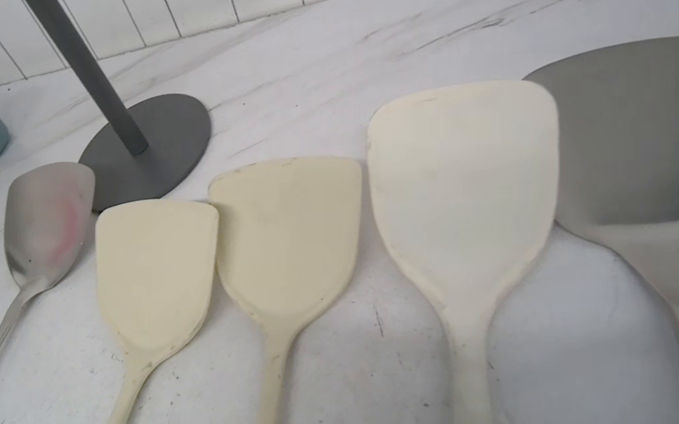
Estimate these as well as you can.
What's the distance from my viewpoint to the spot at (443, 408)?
0.225 meters
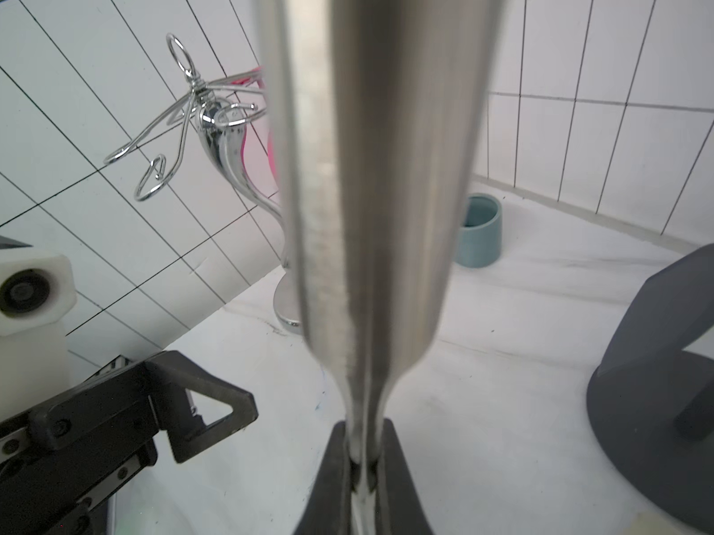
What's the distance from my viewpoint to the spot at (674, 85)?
0.304 meters
